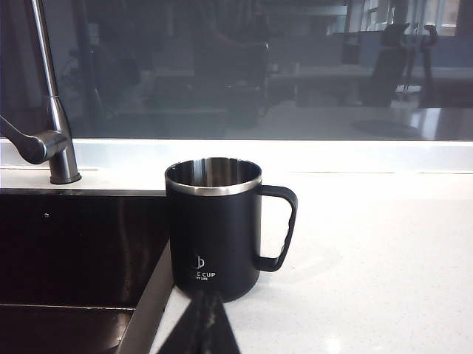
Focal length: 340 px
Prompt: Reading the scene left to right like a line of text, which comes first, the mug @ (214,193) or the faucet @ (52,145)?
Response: The faucet

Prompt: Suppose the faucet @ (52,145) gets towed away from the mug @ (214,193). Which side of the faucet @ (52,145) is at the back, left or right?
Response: Right

